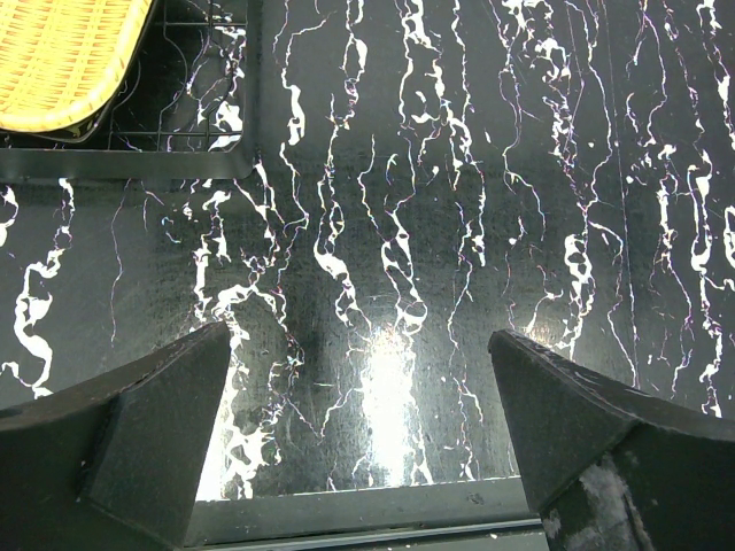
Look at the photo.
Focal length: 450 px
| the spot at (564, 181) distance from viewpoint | 40.3 cm. |
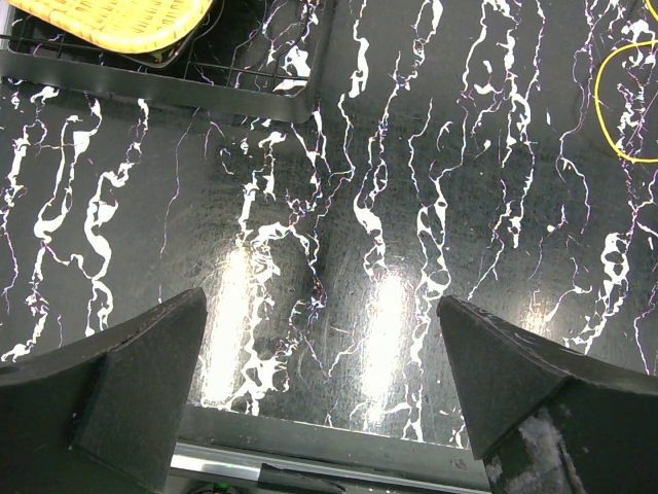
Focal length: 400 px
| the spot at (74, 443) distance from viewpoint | 6.8 cm. |
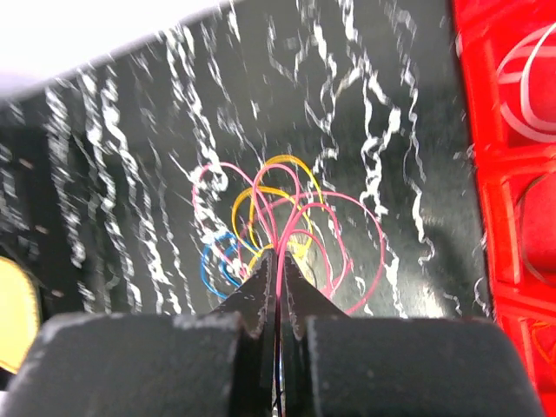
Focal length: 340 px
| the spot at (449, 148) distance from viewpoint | 33.8 cm. |
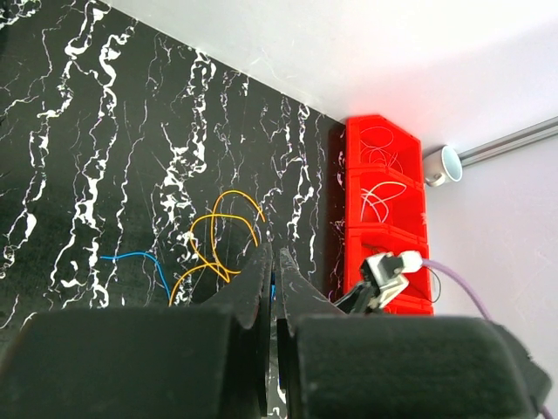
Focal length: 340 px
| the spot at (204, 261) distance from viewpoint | 48.2 cm. |
